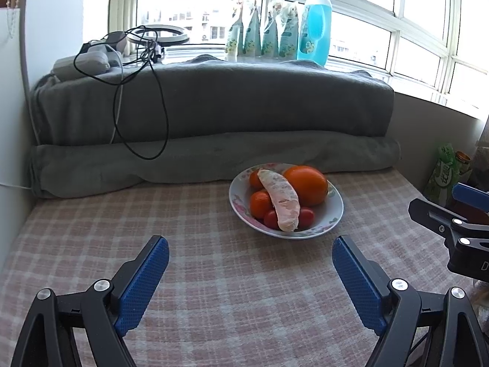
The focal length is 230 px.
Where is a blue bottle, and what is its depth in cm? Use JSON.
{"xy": [315, 26], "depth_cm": 63.2}
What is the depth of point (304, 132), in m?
0.451
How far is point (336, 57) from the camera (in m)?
1.150
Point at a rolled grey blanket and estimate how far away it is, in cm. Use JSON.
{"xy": [214, 158], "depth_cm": 39.9}
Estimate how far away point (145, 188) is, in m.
0.383
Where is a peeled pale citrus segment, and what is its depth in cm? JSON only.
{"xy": [280, 199], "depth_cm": 31.4}
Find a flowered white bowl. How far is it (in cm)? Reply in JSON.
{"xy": [333, 214], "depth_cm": 32.5}
